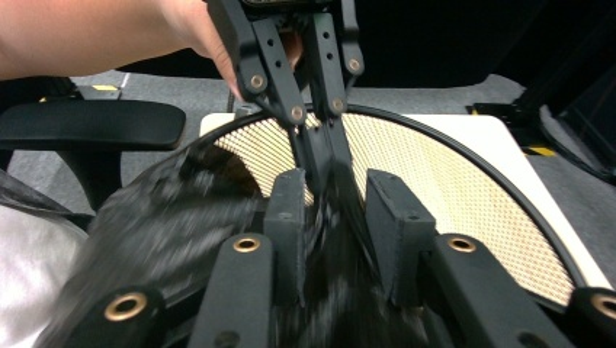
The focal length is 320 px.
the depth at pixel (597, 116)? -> Depth: 1430 millimeters.
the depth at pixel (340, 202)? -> Depth: 129 millimeters.
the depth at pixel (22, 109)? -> Depth: 467 millimeters.
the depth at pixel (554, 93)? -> Depth: 1474 millimeters.
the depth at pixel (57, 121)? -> Depth: 452 millimeters.
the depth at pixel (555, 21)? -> Depth: 1316 millimeters.
